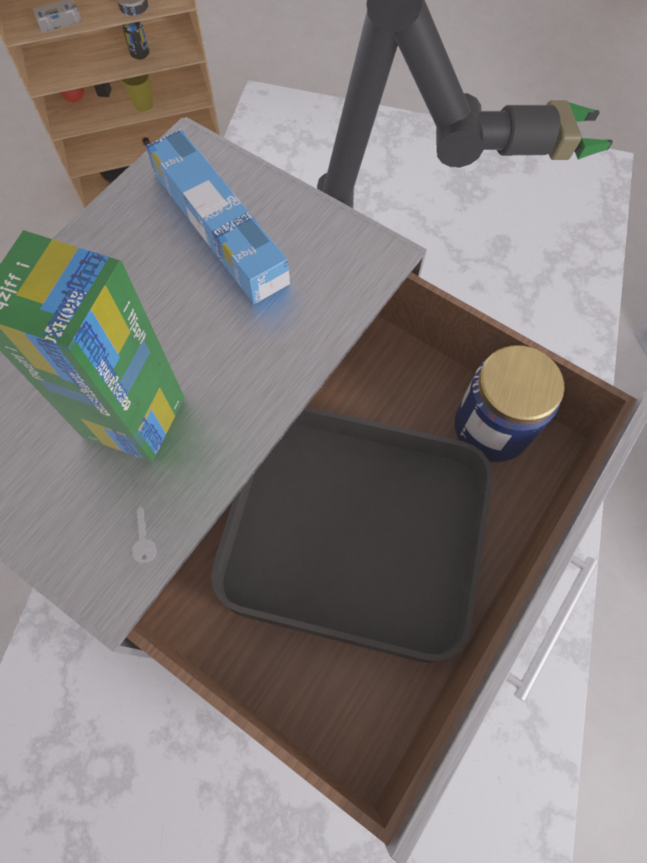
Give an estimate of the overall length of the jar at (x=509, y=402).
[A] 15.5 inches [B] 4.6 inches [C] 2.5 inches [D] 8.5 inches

[B]

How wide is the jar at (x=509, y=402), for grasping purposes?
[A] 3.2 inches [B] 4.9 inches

[A]

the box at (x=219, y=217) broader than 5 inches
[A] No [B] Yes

[A]

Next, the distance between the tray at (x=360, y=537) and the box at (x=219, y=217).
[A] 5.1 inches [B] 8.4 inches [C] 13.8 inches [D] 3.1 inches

[C]

